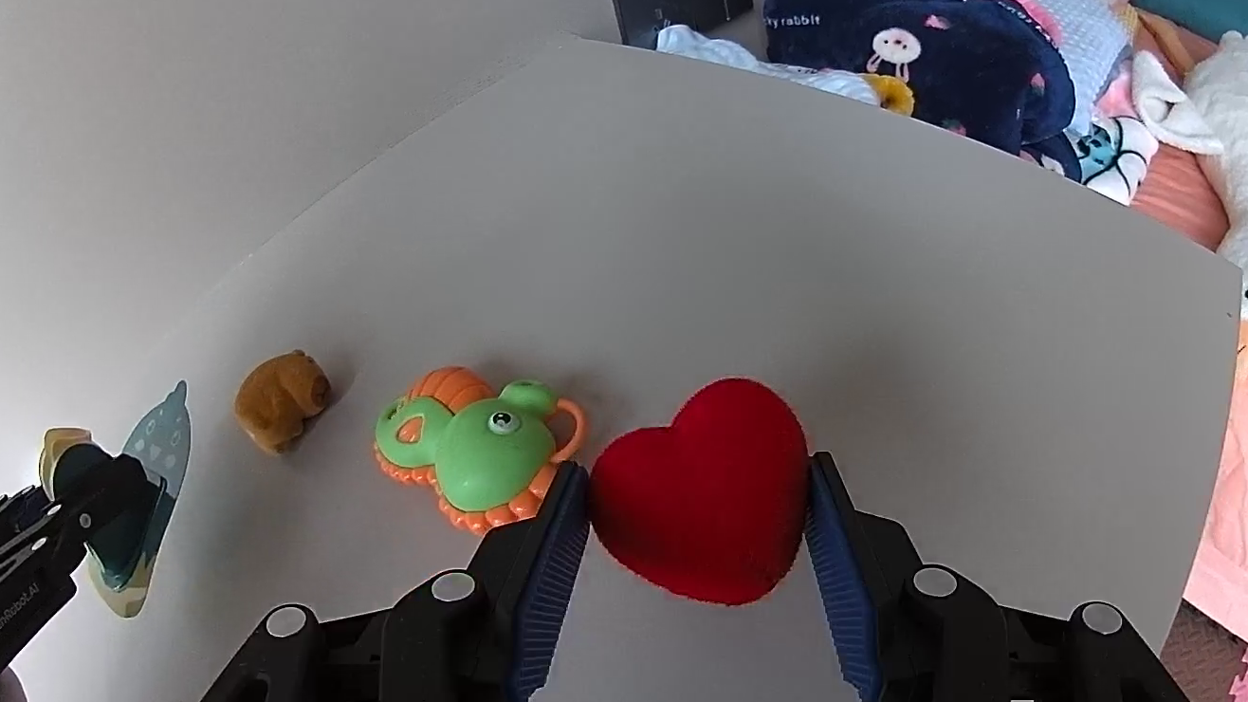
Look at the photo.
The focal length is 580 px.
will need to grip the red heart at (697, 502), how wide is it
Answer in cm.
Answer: 4.4
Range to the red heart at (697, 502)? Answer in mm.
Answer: 106
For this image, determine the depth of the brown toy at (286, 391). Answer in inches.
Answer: 7.7
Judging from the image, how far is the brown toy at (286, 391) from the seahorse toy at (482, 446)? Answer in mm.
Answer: 112
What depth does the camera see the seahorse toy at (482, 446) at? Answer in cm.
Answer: 16.1
